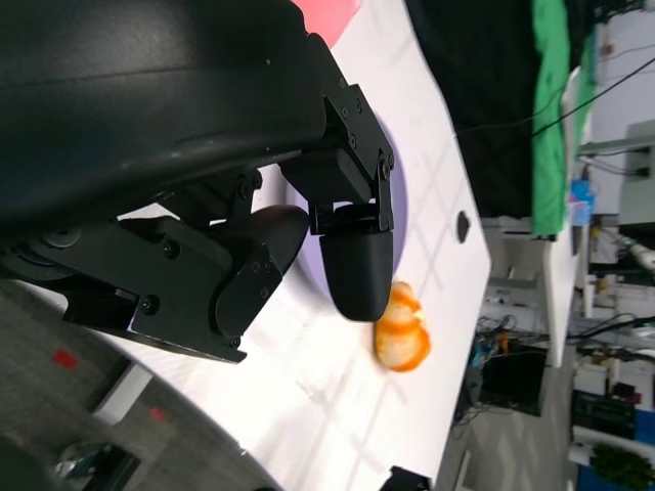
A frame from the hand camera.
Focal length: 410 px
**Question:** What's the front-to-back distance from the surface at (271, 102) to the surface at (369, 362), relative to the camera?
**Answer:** about 401 mm

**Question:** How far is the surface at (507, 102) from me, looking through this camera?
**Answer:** about 888 mm

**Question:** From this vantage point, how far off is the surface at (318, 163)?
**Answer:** about 122 mm

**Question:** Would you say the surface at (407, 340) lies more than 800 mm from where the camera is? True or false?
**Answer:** false

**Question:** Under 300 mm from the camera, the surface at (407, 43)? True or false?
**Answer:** false

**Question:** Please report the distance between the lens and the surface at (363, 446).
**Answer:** about 475 mm

